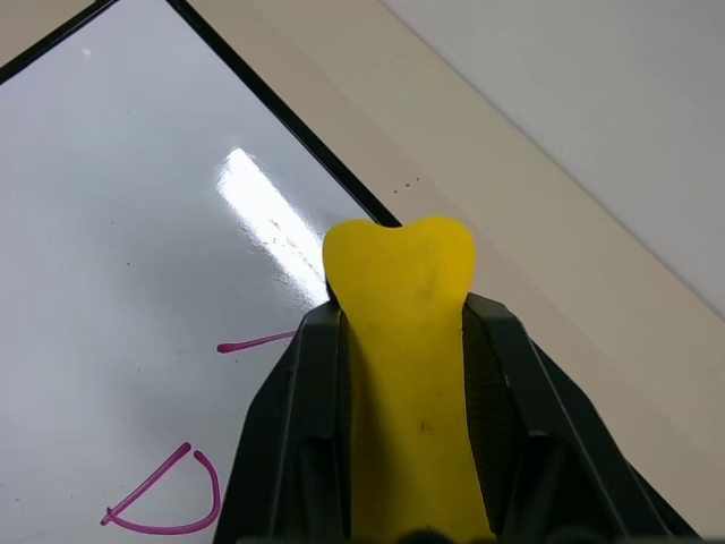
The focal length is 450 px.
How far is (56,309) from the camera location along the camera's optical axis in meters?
0.126

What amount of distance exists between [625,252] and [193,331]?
0.410 feet

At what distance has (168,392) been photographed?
0.120 m

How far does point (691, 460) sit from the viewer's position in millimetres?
114

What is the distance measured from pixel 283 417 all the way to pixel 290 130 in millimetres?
96

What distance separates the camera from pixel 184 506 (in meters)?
0.114

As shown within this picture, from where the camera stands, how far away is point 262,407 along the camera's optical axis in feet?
0.221

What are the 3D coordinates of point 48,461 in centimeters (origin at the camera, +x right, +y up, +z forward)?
(-8.2, -5.0, 11.7)

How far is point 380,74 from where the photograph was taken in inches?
5.66

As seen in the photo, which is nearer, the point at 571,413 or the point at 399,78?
the point at 571,413

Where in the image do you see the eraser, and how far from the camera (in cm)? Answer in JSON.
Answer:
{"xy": [408, 341], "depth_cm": 9.0}

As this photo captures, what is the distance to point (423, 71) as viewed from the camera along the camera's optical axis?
144 millimetres

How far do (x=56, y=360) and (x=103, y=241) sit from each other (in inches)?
1.40

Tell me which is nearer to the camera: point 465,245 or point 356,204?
point 465,245

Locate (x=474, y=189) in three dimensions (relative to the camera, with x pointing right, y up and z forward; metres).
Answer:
(0.035, 0.025, 0.134)

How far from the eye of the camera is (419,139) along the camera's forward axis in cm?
13.7

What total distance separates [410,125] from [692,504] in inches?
5.00

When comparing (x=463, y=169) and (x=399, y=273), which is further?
(x=463, y=169)
